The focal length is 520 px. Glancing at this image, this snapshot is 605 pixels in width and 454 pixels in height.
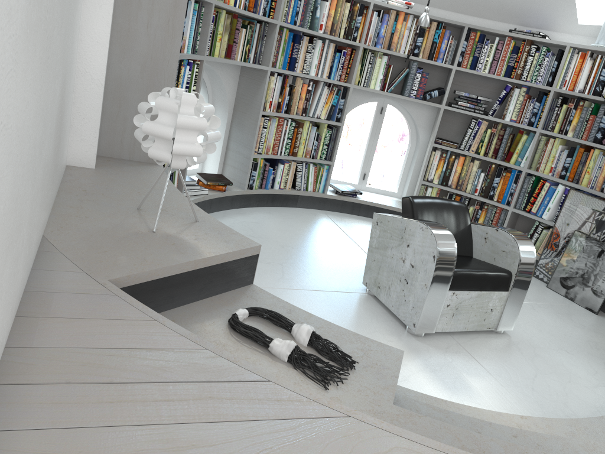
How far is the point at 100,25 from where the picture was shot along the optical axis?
2369 millimetres

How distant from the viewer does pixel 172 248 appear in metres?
1.86

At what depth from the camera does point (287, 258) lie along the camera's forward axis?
3.90 metres

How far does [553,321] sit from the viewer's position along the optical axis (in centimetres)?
388

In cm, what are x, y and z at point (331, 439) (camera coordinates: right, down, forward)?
(6, 48, 110)

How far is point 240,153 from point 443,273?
2375 millimetres

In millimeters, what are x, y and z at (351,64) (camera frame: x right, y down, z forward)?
(466, -1406, 5008)

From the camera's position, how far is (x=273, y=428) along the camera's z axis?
110 centimetres

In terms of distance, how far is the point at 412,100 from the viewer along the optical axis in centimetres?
514

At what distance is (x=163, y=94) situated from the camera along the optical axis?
6.32 feet

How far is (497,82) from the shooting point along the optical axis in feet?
17.1

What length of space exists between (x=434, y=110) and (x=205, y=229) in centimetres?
396

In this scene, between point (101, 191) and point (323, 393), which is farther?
point (101, 191)

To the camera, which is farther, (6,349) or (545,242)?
(545,242)

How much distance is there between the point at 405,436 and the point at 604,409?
2.27m

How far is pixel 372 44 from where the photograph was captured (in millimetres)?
4940

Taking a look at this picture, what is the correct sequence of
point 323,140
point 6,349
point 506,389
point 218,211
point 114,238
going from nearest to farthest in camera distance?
point 6,349
point 114,238
point 506,389
point 218,211
point 323,140

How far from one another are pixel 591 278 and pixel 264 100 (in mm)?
3115

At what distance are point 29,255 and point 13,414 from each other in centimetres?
56

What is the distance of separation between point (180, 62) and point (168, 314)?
2.01m

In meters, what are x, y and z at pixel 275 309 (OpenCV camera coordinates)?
(-0.10, 0.37, 1.97)

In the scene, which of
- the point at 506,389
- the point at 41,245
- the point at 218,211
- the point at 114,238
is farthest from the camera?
the point at 218,211

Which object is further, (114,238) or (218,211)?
(218,211)
